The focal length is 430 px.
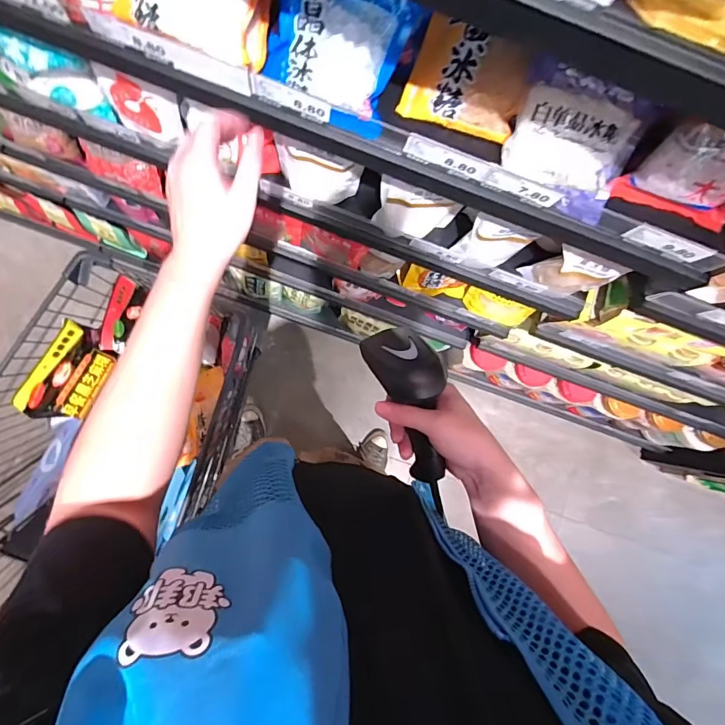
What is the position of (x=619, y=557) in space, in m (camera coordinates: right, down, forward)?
(1.006, 0.774, 1.786)

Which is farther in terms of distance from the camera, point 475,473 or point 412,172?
point 412,172

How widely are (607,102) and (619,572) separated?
6.318 ft

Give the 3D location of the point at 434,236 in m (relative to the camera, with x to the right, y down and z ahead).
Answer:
(0.114, -0.210, 0.719)

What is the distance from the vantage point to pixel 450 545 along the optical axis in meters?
0.404

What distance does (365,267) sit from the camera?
3.062 ft

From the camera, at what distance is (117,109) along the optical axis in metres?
0.622

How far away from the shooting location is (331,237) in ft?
2.639

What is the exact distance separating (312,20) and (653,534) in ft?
6.420

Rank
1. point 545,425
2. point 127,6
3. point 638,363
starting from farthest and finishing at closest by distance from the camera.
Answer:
1. point 545,425
2. point 638,363
3. point 127,6

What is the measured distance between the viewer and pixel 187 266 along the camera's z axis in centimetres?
38.2

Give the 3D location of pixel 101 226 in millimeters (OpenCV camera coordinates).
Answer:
(-748, -385, 1148)

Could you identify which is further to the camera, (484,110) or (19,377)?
(19,377)

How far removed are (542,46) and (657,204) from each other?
22.9 cm

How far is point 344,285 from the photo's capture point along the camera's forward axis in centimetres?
109.2

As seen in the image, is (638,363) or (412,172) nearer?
(412,172)

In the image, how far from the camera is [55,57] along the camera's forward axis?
521 millimetres

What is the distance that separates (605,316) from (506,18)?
0.473 metres

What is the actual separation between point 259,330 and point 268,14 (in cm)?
110.4

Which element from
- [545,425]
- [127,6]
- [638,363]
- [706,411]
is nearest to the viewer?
[127,6]

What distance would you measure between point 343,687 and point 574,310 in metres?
0.694

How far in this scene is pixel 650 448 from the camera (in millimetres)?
1533

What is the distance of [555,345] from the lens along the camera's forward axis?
0.997 m
